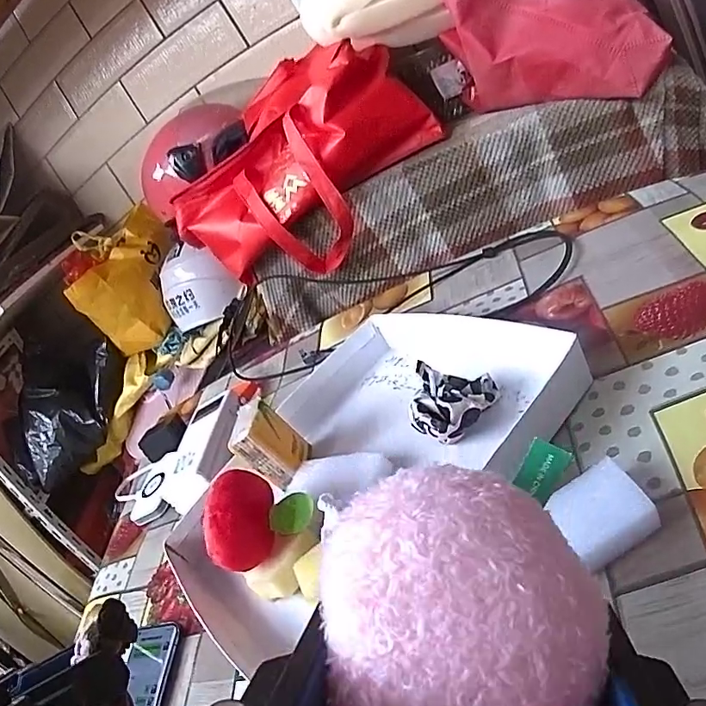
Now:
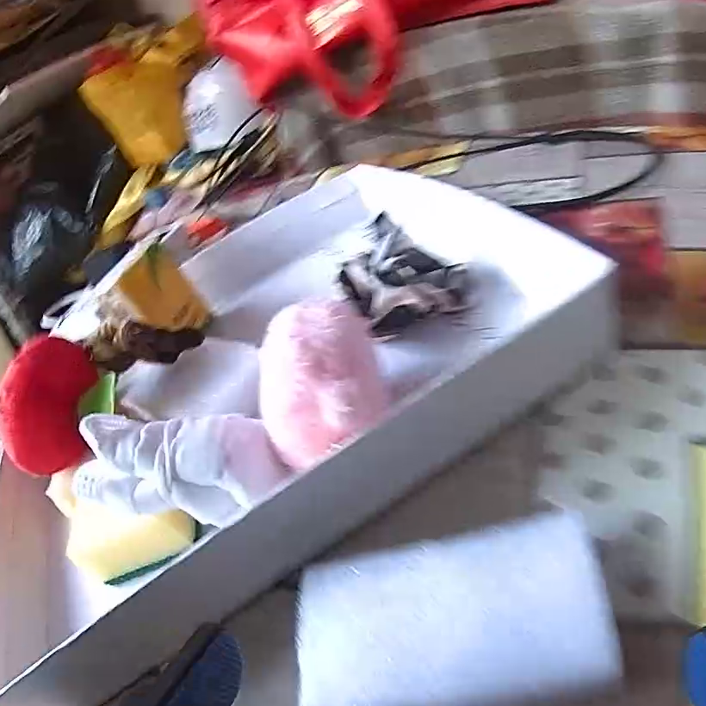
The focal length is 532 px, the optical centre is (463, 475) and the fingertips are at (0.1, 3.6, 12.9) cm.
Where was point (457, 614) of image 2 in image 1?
[570, 522]
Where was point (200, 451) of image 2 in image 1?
[392, 504]
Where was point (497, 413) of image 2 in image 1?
[546, 434]
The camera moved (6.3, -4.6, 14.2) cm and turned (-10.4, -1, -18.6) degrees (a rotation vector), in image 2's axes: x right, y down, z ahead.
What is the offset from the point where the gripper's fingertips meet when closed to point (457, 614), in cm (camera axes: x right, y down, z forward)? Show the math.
Same point in image 1: (570, 522)
Lens distortion: small
Corrected for the turn = (570, 522) rotated by (10.4, 1, 18.6) degrees = (574, 460)
Disparity in y = 460 - 614 = -154 px
Pixels from centre = 460 - 475 = -15 px
Depth = (focal length * move down - pixels from centre * move ahead) / disparity = (532 * (-4.6) - (-15) * 14.2) / (-154) = (-2447.2 - (-213)) / (-154) = -2234.2 / (-154) = 14.5 cm
Right of the camera = (x - centre x) * depth / focal length = (457 - 463) * 14.5 / 532 = -0.2 cm
Down from the camera = (y - centre y) * depth / focal length = (614 - 475) * 14.5 / 532 = 3.8 cm
From the fingertips = (right, down, depth) - fingertips = (-0.2, 3.8, 14.5) - (0.1, 3.6, 12.9) = (-0.3, 0.2, 1.6) cm
If I closed now, would that point be between the fingertips? maybe
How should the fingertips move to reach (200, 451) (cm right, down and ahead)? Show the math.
Same point in image 1: (392, 504)
Lens distortion: too large to triangulate
Depth ≈ 16.3 cm
Right of the camera ≈ -8.8 cm
Down from the camera ≈ -0.8 cm
From the fingertips = (right, down, depth) - fingertips = (-8.8, -0.8, 16.3) - (0.1, 3.6, 12.9) = (-8.9, -4.4, 3.4) cm
If I closed now, would that point be between the fingertips? no
